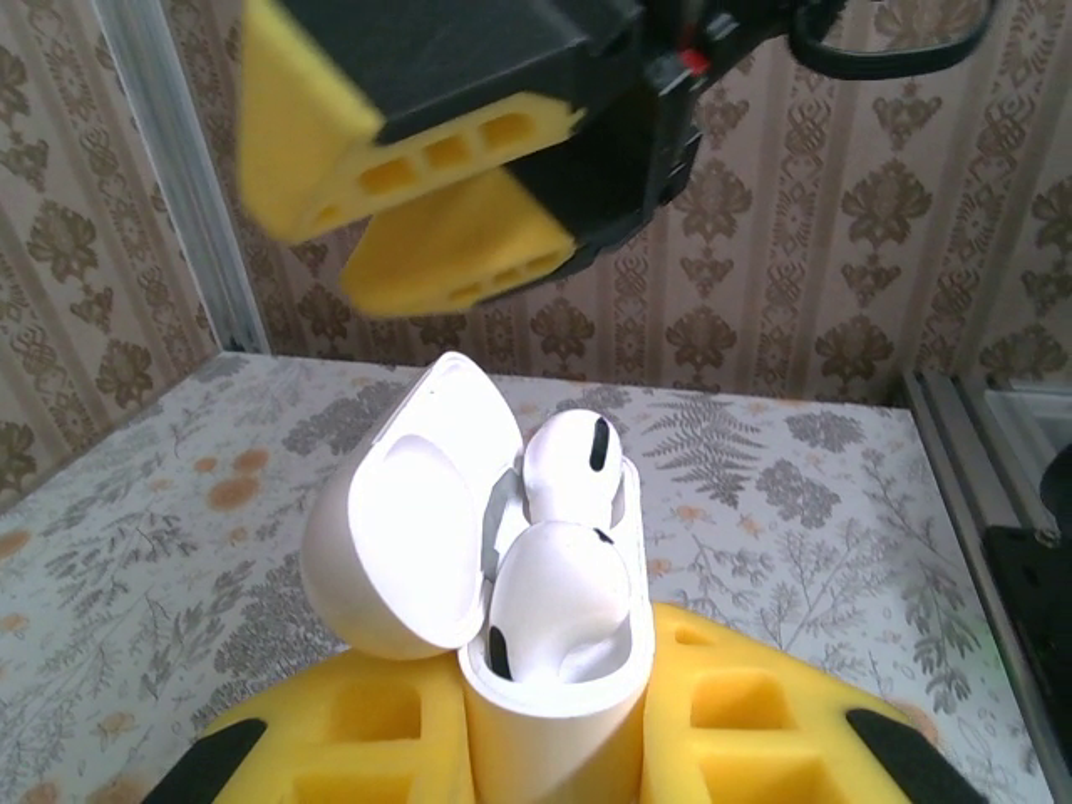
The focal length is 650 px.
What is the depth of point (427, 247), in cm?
17.8
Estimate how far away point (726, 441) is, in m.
0.54
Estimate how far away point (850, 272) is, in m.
0.57
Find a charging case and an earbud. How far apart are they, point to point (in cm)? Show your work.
Charging case: pixel (414, 520), depth ~ 7.0 cm
Earbud: pixel (560, 598), depth ~ 6.6 cm
Gap in the image plane ~ 1.7 cm
Depth gap = 7.0 - 6.6 = 0.4 cm
Straight-line distance = sqrt(gap in the image plane**2 + depth gap**2) = sqrt(1.7**2 + 0.4**2) = 1.7 cm
